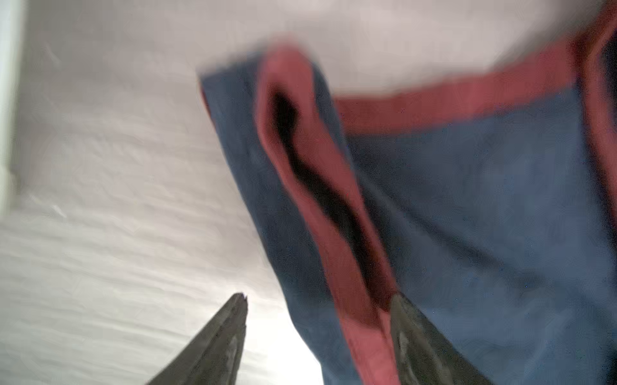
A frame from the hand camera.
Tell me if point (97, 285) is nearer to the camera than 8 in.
Yep

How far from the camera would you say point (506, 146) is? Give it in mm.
Roughly 97 mm

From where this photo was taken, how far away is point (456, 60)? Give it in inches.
Roughly 3.9 in

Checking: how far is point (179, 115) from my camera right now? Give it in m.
Roughly 0.108 m

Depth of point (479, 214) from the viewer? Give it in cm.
Roughly 10.2 cm

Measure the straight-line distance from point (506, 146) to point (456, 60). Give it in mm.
Roughly 43 mm

